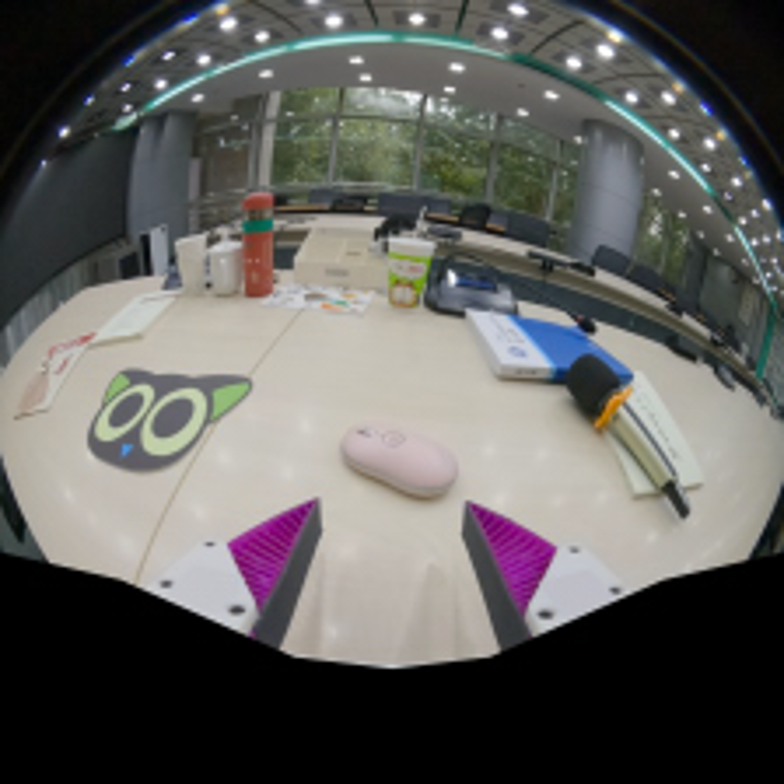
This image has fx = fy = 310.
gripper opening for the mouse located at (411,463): 46 mm
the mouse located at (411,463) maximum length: 100 mm
